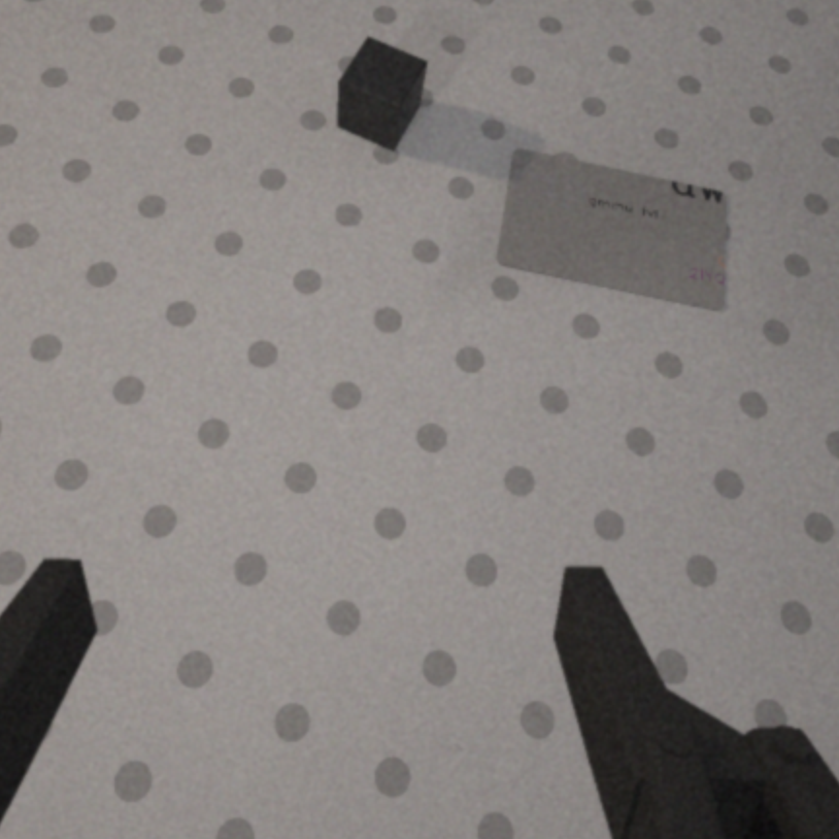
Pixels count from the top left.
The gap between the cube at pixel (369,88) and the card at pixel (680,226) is 4 centimetres.
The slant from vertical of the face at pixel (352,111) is 0 degrees.
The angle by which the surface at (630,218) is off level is 0 degrees.
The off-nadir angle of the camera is 20 degrees.
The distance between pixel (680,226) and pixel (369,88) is 13 centimetres.
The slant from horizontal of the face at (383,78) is 0 degrees.
